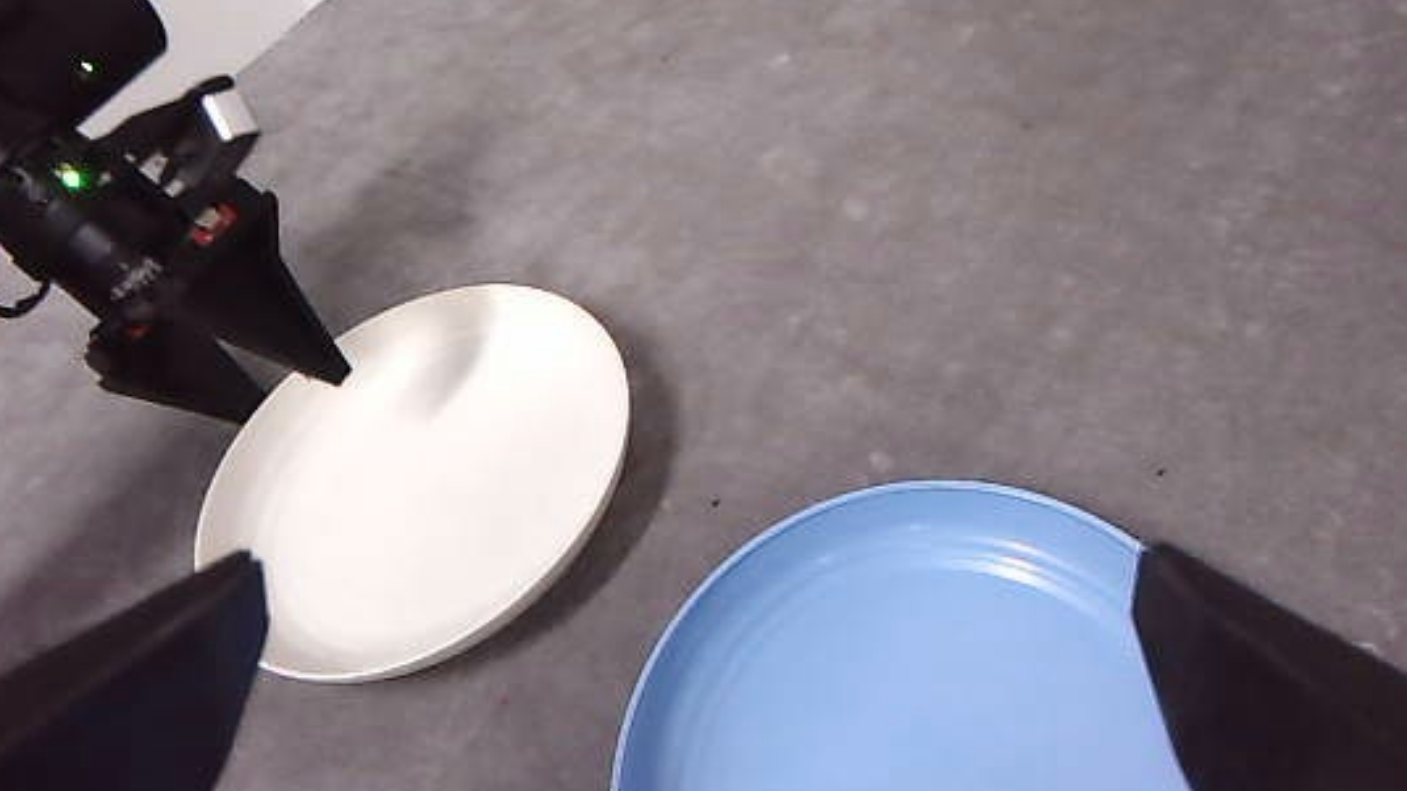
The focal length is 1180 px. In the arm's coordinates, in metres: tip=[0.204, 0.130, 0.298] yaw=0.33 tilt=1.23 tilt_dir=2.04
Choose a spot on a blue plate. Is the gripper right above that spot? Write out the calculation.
Blue plate: pixel (892, 731)
Where the gripper would land: below the image
Error right in the image ~ -0.029 m
Error up in the image ~ 0.120 m
Image right, in the arm's axes = (cos(yaw), sin(yaw)) = (cos(0.33), sin(0.33)) = (0.946, 0.324)
Image up, in the arm's axes = (-sin(yaw), cos(yaw)) = (-0.324, 0.946)
Move = error right * image right + error up * image up = -0.029 * (0.946, 0.324) + 0.120 * (-0.324, 0.946) = (-0.066, 0.104) m
Target = tip + move = (0.204, 0.130) + (-0.066, 0.104) = (0.138, 0.234) m
Length of the move = sqrt((-0.066)**2 + 0.104**2) = 0.123 m
Lined up (within 0.02 m)? 0.123 >= 0.02, so no
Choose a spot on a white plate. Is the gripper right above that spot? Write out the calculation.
White plate: pixel (411, 500)
Where the gripper would land: below the image
Error right in the image ~ -0.222 m
Error up in the image ~ 0.250 m
Image right, in the arm's axes = (cos(yaw), sin(yaw)) = (cos(0.33), sin(0.33)) = (0.946, 0.324)
Image up, in the arm's axes = (-sin(yaw), cos(yaw)) = (-0.324, 0.946)
Move = error right * image right + error up * image up = -0.222 * (0.946, 0.324) + 0.250 * (-0.324, 0.946) = (-0.291, 0.165) m
Target = tip + move = (0.204, 0.130) + (-0.291, 0.165) = (-0.087, 0.295) m
Length of the move = sqrt((-0.291)**2 + 0.165**2) = 0.335 m
Lined up (within 0.02 m)? 0.335 >= 0.02, so no
